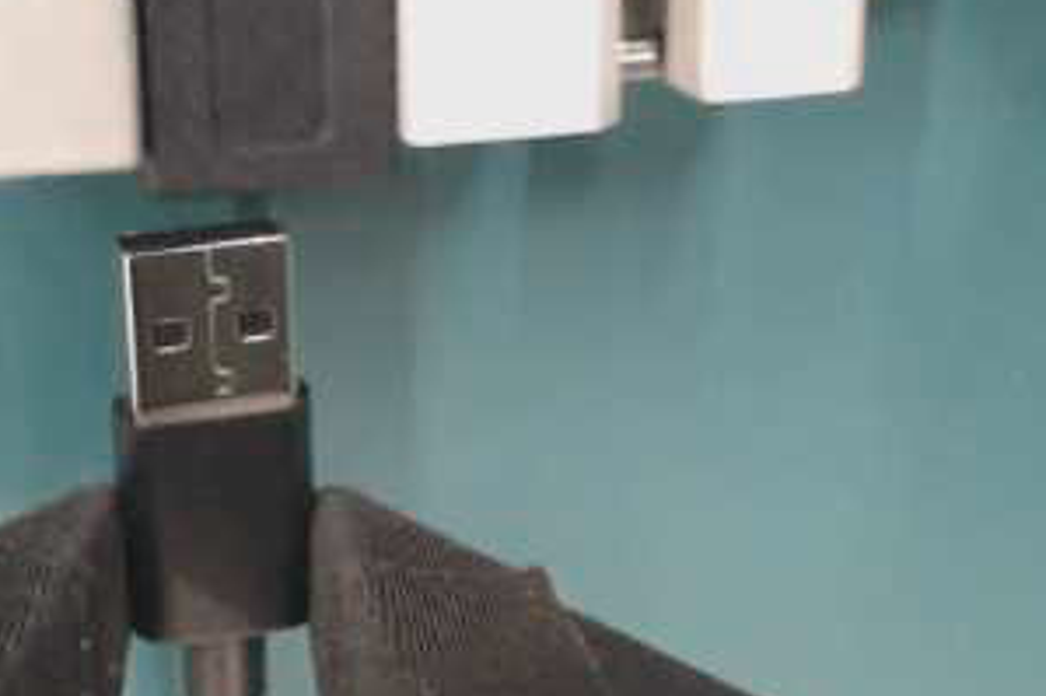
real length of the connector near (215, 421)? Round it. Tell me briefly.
The longest measurement of the connector near (215, 421) is around 3 cm.
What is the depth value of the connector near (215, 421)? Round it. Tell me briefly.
In camera coordinates, the connector near (215, 421) has a depth of 15 cm.
